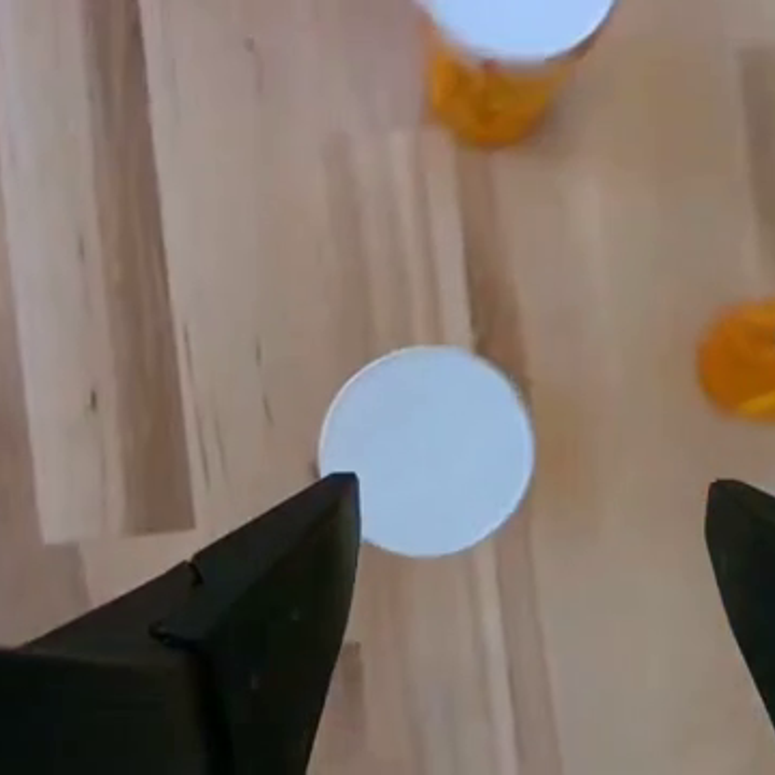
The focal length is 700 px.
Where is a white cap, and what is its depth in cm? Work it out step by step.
Location: (425, 423)
Opposite edges: (375, 360), (485, 535)
Apparent size = sqrt((485 - 375)**2 + (535 - 360)**2) = 207 px
Actual size ~ 4.4 cm
Distance from the camera = focal length * actual size / apparent size = 700 * 4.4 / 207 = 14.9 cm
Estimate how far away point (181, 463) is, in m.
0.204
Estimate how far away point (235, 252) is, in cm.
20.6
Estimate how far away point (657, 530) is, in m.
0.217
